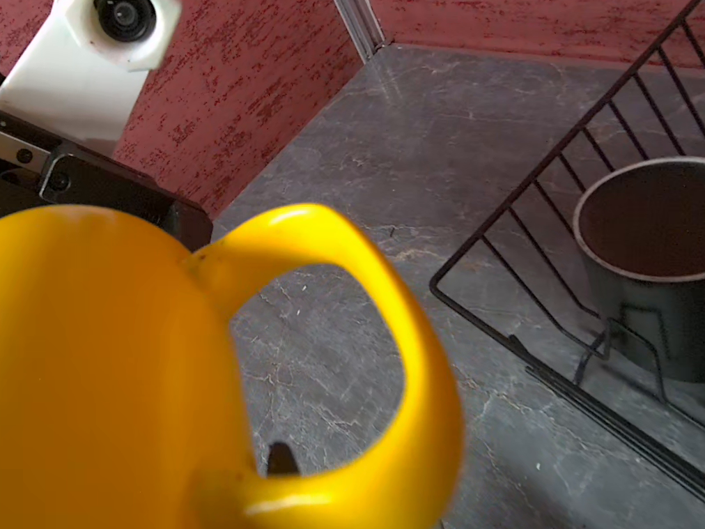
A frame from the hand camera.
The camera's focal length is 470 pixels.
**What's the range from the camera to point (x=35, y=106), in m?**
Roughly 0.158 meters from the viewpoint.

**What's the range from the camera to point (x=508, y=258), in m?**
Roughly 0.468 meters from the viewpoint.

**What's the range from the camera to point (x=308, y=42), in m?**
Roughly 0.753 meters from the viewpoint.

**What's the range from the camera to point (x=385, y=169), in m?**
Roughly 0.601 meters from the viewpoint.

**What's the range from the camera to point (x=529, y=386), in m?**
Roughly 0.400 meters from the viewpoint.

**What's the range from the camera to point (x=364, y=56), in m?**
Roughly 0.824 meters from the viewpoint.

